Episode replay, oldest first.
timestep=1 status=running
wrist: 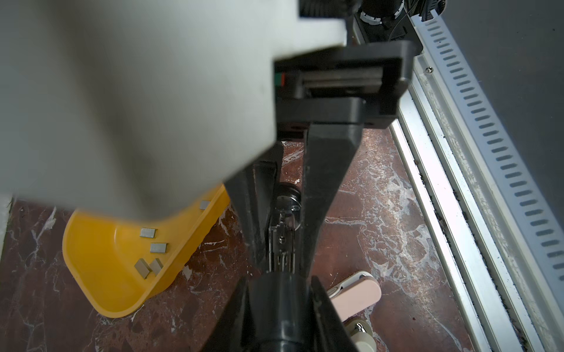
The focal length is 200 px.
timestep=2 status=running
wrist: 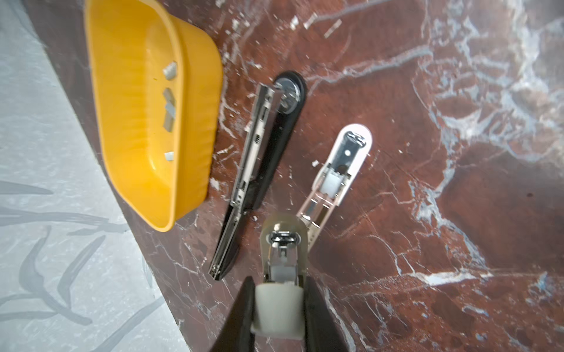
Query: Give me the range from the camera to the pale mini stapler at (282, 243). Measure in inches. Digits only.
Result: 3.7
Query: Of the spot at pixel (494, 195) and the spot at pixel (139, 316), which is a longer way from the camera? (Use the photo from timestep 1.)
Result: spot at pixel (139, 316)
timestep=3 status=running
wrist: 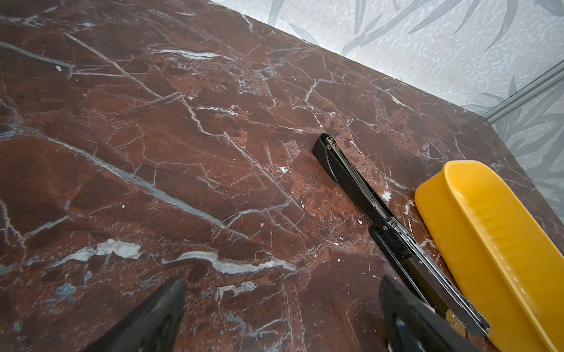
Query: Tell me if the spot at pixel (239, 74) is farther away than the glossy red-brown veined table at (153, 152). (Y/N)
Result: Y
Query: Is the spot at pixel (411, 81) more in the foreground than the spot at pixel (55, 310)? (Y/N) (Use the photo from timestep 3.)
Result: N
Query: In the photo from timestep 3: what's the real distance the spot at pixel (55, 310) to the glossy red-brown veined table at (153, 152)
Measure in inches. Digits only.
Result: 5.4
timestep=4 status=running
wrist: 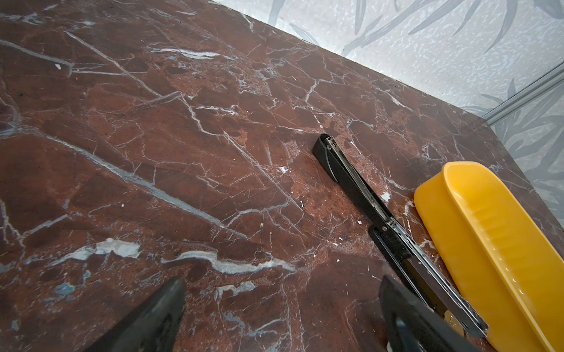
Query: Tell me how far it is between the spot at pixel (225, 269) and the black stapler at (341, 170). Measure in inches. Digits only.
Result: 7.2
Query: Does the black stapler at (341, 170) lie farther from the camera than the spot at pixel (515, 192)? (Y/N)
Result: N
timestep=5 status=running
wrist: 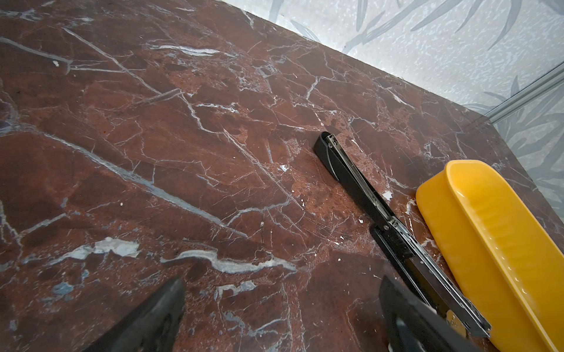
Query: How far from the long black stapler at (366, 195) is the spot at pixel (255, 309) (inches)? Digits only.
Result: 7.1
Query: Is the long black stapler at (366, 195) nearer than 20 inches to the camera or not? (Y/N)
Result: Y
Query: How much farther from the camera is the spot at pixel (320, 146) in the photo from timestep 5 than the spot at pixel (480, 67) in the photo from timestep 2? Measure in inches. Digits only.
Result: 6.2
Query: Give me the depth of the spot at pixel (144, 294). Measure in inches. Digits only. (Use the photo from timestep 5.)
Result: 6.2
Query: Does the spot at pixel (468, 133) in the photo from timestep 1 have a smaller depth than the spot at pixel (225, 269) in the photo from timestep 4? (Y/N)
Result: N
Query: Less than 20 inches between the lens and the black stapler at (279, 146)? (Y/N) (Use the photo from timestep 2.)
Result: Y
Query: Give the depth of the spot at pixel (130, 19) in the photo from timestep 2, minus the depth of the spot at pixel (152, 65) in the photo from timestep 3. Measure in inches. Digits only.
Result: -1.6
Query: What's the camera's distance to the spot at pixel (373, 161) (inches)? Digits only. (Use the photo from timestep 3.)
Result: 13.5
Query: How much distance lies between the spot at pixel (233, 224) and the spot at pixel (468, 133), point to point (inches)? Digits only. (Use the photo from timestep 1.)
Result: 13.8
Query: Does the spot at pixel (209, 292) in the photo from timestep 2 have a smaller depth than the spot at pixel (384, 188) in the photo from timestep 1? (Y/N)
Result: N
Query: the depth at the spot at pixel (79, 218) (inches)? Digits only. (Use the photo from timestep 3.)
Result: 6.6
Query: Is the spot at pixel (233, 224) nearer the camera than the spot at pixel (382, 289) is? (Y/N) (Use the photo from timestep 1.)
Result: N
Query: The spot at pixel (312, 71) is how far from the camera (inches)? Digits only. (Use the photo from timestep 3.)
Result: 16.4
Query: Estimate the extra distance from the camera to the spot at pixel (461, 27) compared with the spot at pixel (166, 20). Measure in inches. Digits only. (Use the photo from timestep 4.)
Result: 6.5
